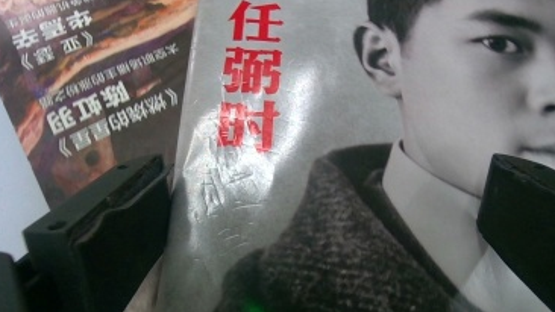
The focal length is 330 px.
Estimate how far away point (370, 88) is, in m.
0.10
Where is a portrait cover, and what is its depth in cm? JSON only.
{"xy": [302, 143], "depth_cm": 9.4}
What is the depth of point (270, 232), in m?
0.09
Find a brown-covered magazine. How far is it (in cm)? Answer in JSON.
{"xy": [75, 82], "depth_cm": 10.6}
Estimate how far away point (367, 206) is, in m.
0.09
